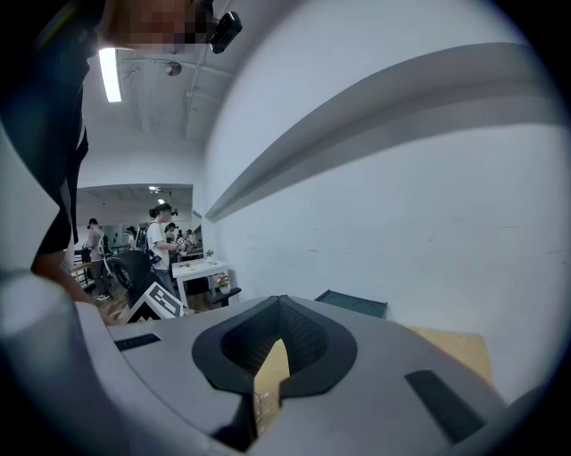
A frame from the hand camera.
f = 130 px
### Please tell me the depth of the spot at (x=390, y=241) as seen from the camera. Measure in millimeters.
369 mm

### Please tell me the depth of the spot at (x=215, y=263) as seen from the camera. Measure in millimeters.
1442 mm

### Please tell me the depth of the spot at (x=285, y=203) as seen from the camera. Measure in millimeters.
748 mm

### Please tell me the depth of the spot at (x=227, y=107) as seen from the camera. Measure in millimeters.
1132 mm

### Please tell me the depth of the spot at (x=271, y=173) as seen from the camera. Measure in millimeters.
836 mm

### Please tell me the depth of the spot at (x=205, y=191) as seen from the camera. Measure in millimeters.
1864 mm

